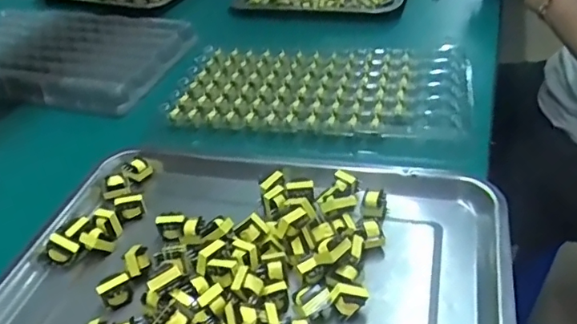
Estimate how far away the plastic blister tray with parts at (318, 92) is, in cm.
65.6
